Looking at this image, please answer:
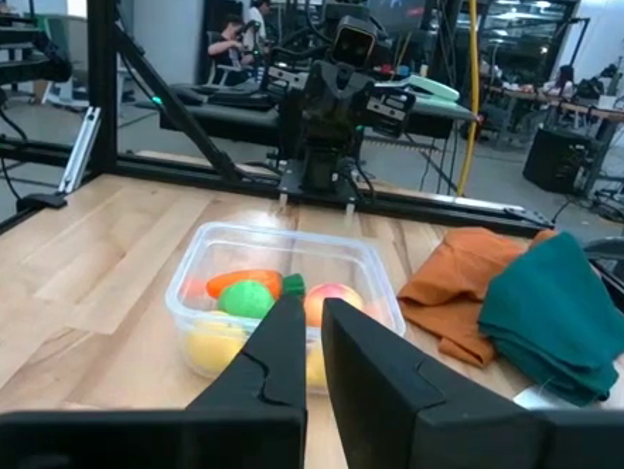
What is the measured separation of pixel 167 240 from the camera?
0.544 metres

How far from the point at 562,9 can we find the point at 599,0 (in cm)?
26.7

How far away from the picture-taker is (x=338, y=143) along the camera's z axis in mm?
733

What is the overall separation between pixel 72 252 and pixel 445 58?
1.002m

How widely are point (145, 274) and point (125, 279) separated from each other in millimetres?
23

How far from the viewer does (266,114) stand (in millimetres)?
1087

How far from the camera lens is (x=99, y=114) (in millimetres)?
690

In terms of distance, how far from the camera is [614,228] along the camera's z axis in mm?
3824

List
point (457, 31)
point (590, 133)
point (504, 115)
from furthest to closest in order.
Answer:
1. point (504, 115)
2. point (590, 133)
3. point (457, 31)

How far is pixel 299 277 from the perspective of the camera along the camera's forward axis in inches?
17.31

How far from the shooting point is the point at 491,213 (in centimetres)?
82.1

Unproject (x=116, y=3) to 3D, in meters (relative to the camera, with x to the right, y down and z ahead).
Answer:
(-0.285, -0.336, 0.641)

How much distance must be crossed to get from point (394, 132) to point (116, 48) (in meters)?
0.431

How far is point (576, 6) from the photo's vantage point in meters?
4.221

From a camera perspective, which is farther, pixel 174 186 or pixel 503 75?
pixel 503 75

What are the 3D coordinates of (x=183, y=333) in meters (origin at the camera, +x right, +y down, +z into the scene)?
(-0.093, 0.071, 0.322)

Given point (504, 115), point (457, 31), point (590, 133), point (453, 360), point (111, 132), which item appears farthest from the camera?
point (504, 115)

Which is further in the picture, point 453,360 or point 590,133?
point 590,133

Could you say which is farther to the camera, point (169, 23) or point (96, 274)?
point (169, 23)

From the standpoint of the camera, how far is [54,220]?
0.543 meters

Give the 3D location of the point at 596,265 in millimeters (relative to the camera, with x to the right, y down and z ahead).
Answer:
(382, 42, 664)

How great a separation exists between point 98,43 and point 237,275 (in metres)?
0.472

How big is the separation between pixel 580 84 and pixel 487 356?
4495mm
